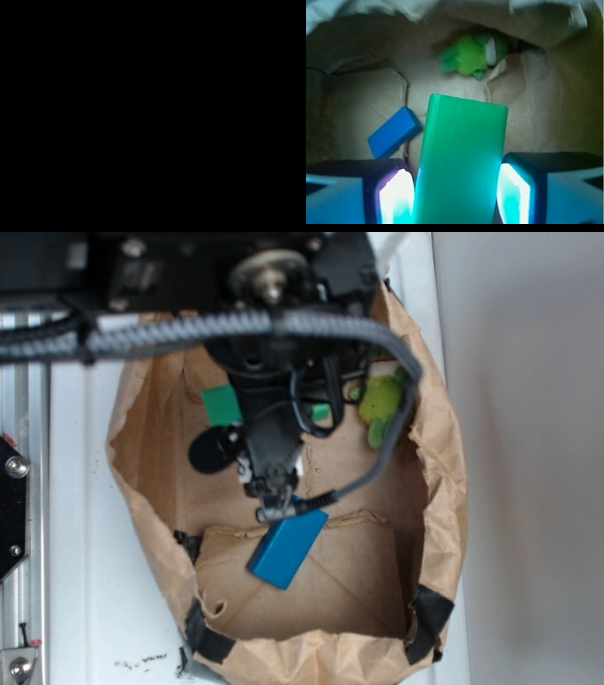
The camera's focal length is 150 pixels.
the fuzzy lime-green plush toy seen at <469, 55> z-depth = 18.1 centimeters.
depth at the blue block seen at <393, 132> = 19.8 centimeters.
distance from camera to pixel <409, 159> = 21.6 centimeters.
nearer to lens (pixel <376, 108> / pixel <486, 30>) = Pixel <486, 30>.
